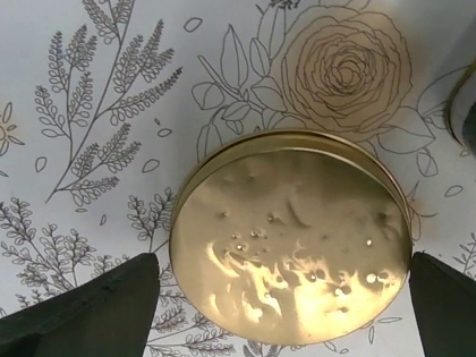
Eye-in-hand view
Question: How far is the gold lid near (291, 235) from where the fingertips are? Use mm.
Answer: 15 millimeters

